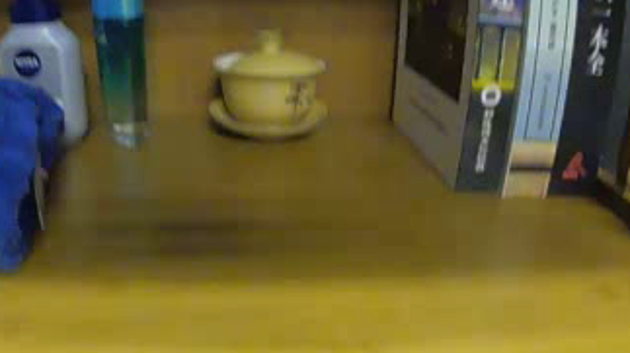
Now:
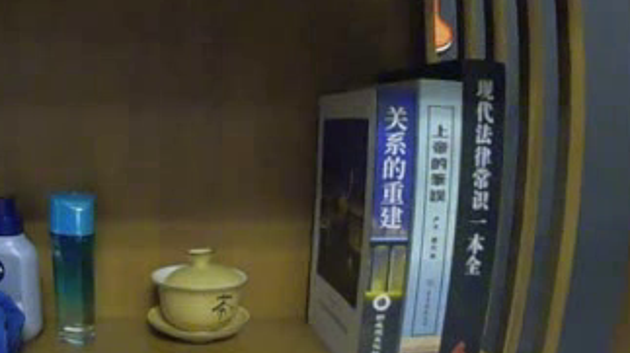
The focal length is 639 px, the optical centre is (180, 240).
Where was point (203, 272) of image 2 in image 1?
[274, 57]
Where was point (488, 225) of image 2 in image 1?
[614, 19]
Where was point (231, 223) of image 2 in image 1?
[305, 5]
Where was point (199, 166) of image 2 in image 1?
out of view
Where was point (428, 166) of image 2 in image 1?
out of view
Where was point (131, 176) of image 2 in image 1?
out of view
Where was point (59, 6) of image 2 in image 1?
out of view
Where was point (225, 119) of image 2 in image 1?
out of view
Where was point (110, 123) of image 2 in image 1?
out of view
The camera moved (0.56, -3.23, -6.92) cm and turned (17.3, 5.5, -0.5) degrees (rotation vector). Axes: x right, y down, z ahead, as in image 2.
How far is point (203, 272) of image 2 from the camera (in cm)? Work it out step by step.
Same point in image 1: (274, 57)
Lens distortion: too large to triangulate
Depth by eye ≈ 50.0 cm
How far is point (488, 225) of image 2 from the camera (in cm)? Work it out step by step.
Same point in image 1: (614, 19)
Lens distortion: too large to triangulate
Depth by eye ≈ 40.0 cm
